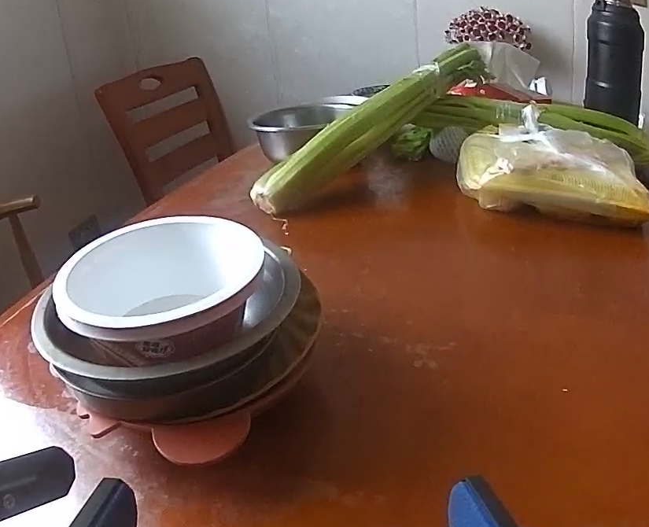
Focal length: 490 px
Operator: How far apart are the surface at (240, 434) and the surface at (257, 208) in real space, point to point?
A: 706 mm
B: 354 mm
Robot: B
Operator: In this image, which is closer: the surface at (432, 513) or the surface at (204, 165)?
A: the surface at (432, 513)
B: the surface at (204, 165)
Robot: A
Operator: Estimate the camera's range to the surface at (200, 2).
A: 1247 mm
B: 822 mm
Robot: A
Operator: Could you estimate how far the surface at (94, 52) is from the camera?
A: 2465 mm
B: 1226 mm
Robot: B
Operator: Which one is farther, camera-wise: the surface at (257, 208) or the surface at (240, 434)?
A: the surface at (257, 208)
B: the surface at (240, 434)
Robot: A
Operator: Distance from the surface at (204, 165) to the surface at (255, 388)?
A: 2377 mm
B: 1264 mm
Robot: B
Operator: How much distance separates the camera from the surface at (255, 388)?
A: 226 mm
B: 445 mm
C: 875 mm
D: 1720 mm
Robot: A
